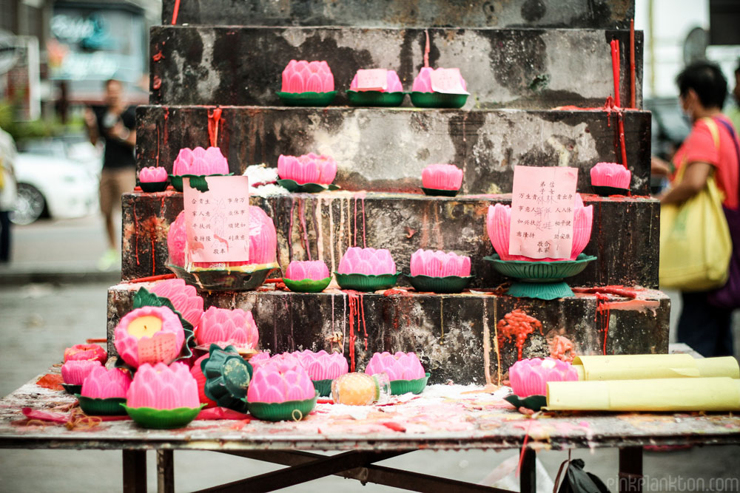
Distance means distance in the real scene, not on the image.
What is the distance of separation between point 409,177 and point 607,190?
767 mm

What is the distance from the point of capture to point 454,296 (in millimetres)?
2779

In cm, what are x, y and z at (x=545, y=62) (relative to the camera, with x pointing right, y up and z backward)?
(74, 77, -338)

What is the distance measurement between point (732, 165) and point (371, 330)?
7.32 ft

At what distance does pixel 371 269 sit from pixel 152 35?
1.47 m

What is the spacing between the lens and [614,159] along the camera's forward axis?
3197 millimetres

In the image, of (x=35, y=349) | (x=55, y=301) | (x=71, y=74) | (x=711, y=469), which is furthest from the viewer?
(x=71, y=74)

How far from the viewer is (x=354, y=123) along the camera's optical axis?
320 centimetres

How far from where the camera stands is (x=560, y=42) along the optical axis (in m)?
3.37

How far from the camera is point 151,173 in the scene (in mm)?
3104

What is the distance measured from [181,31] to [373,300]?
1469 mm

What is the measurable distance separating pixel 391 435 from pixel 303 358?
0.58 meters

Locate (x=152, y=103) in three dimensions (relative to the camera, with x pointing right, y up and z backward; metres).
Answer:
(-0.92, 0.60, -3.39)

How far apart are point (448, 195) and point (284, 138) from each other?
704 millimetres

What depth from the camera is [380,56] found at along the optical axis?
134 inches

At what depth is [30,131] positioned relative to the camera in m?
19.6

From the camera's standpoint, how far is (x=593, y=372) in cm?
237

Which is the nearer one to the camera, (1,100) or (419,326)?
(419,326)

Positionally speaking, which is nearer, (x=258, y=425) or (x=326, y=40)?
(x=258, y=425)

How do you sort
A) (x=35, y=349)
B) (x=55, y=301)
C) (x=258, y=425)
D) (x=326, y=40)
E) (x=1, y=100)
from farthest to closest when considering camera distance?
(x=1, y=100) > (x=55, y=301) > (x=35, y=349) > (x=326, y=40) > (x=258, y=425)

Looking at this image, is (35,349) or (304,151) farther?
(35,349)

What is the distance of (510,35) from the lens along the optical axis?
3381 mm

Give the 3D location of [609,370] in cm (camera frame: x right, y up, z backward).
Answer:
(70, -36, -237)
